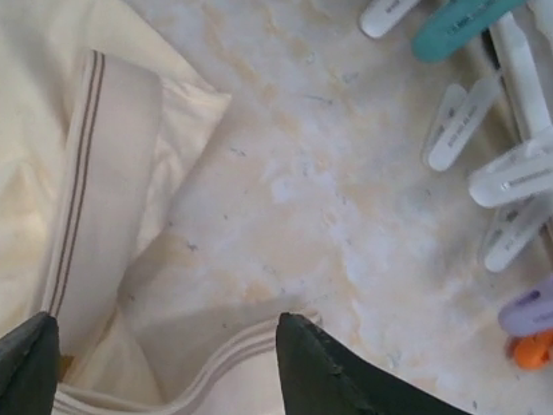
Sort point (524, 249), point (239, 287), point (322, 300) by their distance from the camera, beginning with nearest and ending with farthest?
point (239, 287)
point (322, 300)
point (524, 249)

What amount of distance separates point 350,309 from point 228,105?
124mm

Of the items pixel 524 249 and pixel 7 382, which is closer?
pixel 7 382

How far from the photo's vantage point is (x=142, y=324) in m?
0.257

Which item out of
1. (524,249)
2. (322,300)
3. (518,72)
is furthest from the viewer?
(524,249)

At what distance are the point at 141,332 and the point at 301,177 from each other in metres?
0.115

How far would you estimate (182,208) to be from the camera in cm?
27.5

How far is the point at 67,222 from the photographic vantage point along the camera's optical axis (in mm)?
222

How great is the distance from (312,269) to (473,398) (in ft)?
0.414

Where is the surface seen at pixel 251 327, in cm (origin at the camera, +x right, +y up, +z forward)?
(-1.3, -5.8, 27.6)

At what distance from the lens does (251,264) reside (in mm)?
288

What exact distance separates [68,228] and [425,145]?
21.3 centimetres

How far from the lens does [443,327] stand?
0.338 m

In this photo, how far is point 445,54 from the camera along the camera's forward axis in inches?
9.23

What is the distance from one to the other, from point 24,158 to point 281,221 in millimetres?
129

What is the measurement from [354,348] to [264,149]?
0.375ft

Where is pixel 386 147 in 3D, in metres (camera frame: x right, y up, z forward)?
(0.059, 0.032, 0.335)

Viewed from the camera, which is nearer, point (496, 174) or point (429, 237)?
point (496, 174)

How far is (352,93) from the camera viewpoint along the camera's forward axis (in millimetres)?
329

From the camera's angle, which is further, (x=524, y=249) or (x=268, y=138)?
(x=524, y=249)

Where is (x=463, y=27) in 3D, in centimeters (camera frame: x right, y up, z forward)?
(6.7, 6.5, 22.7)

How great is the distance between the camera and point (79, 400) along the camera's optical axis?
20.0 cm

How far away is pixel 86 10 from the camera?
0.870 feet
